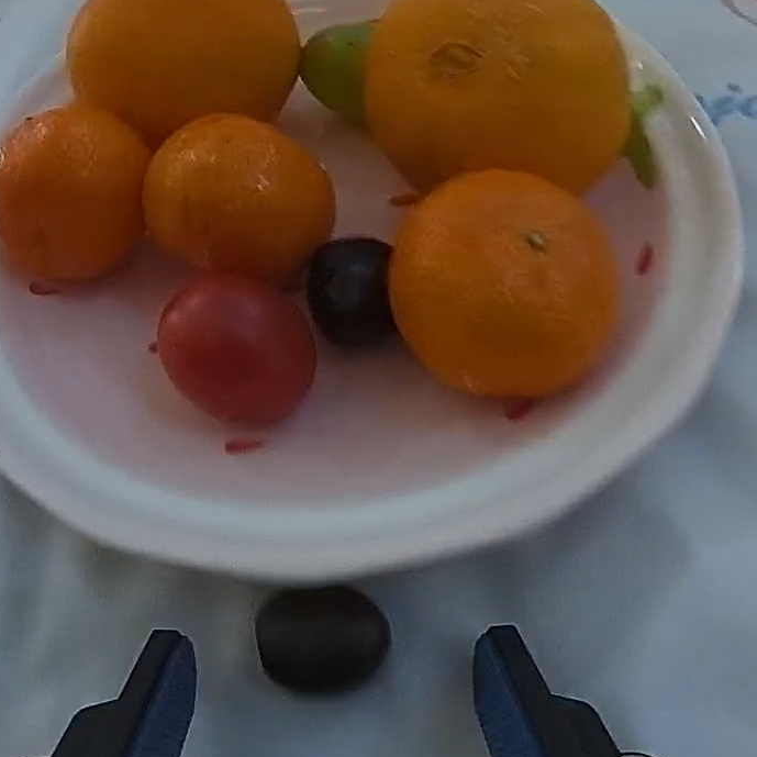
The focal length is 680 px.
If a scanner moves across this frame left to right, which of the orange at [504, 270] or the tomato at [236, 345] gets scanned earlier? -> the tomato
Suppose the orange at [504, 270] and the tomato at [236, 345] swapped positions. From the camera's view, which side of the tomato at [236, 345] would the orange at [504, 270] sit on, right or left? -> left
